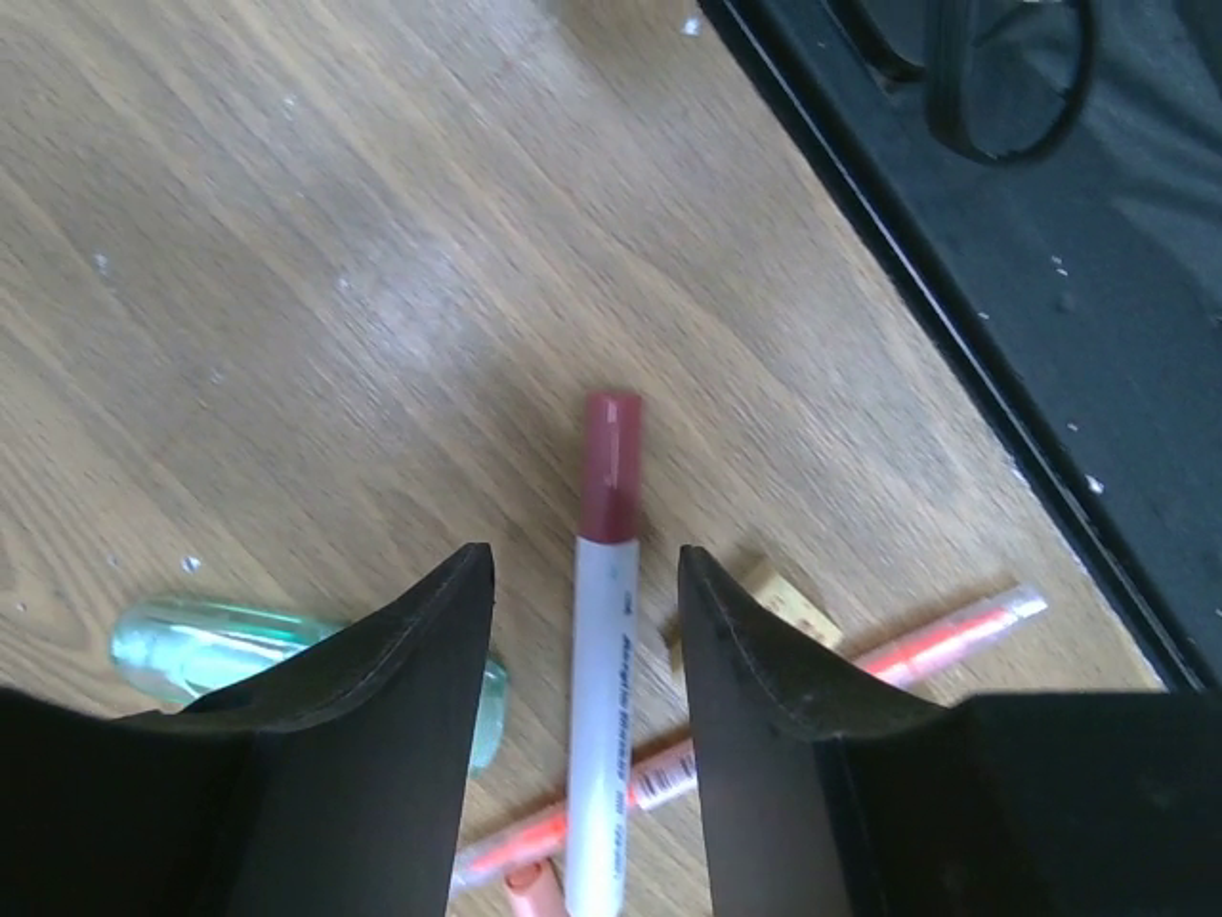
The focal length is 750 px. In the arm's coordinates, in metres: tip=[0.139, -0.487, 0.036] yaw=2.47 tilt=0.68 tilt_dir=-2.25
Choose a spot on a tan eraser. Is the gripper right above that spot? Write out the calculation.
Tan eraser: at (793, 602)
Going straight down, the gripper lands at: (585, 553)
Error right in the image: about 0.044 m
Error up in the image: about -0.012 m
Image right, in the arm's axes = (cos(yaw), sin(yaw)) = (cos(2.47), sin(2.47)) = (-0.783, 0.622)
Image up, in the arm's axes = (-sin(yaw), cos(yaw)) = (-0.622, -0.783)
Move = error right * image right + error up * image up = 0.044 * (-0.783, 0.622) + (-0.012) * (-0.622, -0.783) = (-0.027, 0.037) m
New position = tip + move = (0.139, -0.487) + (-0.027, 0.037) = (0.112, -0.450) m
Distance to move = sqrt((-0.027)^2 + 0.037^2) = 0.046 m
Lined up (within 0.02 m)? 0.046 >= 0.02, so no
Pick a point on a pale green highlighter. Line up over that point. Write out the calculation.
Pale green highlighter: at (212, 640)
Going straight down, the gripper lands at: (585, 553)
Error right in the image: about -0.080 m
Error up in the image: about -0.019 m
Image right, in the arm's axes = (cos(yaw), sin(yaw)) = (cos(2.47), sin(2.47)) = (-0.783, 0.622)
Image up, in the arm's axes = (-sin(yaw), cos(yaw)) = (-0.622, -0.783)
Move = error right * image right + error up * image up = -0.080 * (-0.783, 0.622) + (-0.019) * (-0.622, -0.783) = (0.074, -0.035) m
New position = tip + move = (0.139, -0.487) + (0.074, -0.035) = (0.213, -0.522) m
Distance to move = sqrt(0.074^2 + (-0.035)^2) = 0.082 m
Lined up before the move (within 0.02 m)? 0.082 >= 0.02, so no
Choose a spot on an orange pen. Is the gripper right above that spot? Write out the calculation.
Orange pen: at (936, 640)
Going straight down, the gripper lands at: (585, 553)
Error right in the image: about 0.079 m
Error up in the image: about -0.025 m
Image right, in the arm's axes = (cos(yaw), sin(yaw)) = (cos(2.47), sin(2.47)) = (-0.783, 0.622)
Image up, in the arm's axes = (-sin(yaw), cos(yaw)) = (-0.622, -0.783)
Move = error right * image right + error up * image up = 0.079 * (-0.783, 0.622) + (-0.025) * (-0.622, -0.783) = (-0.046, 0.069) m
New position = tip + move = (0.139, -0.487) + (-0.046, 0.069) = (0.093, -0.418) m
Distance to move = sqrt((-0.046)^2 + 0.069^2) = 0.083 m
Lined up (within 0.02 m)? 0.083 >= 0.02, so no
